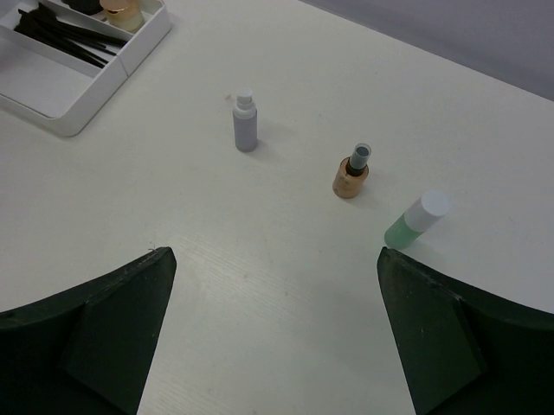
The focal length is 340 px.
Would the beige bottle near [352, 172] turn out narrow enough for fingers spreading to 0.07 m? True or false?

True.

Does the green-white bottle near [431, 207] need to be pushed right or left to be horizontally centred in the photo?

left

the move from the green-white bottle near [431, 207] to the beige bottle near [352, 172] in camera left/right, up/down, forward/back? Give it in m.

left: 0.060 / up: 0.041 / forward: 0.076

